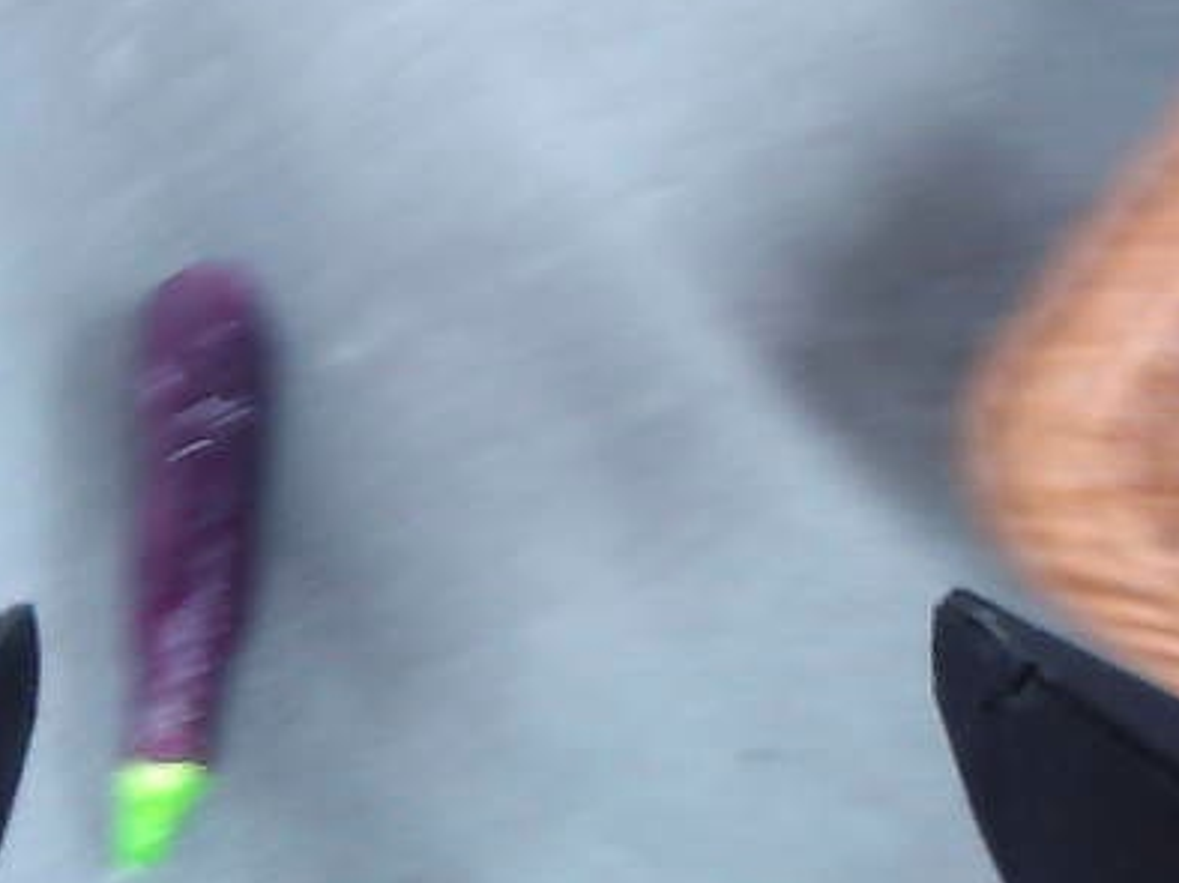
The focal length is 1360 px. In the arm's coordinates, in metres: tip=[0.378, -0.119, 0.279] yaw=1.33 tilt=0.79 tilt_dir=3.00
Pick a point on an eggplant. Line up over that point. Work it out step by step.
Eggplant: at (193, 516)
Where the gripper would land: (594, 861)
Gap right in the picture ~ -0.108 m
Gap up in the picture ~ 0.090 m
Picture right, in the arm's axes = (cos(yaw), sin(yaw)) = (cos(1.33), sin(1.33)) = (0.238, 0.971)
Picture up, in the arm's axes = (-sin(yaw), cos(yaw)) = (-0.971, 0.238)
Move = gap right * picture right + gap up * picture up = -0.108 * (0.238, 0.971) + 0.090 * (-0.971, 0.238) = (-0.113, -0.083) m
Goal = tip + move = (0.378, -0.119) + (-0.113, -0.083) = (0.265, -0.202) m
Distance to move = sqrt((-0.113)**2 + (-0.083)**2) = 0.140 m
Lined up before moving (within 0.02 m)? 0.140 >= 0.02, so no
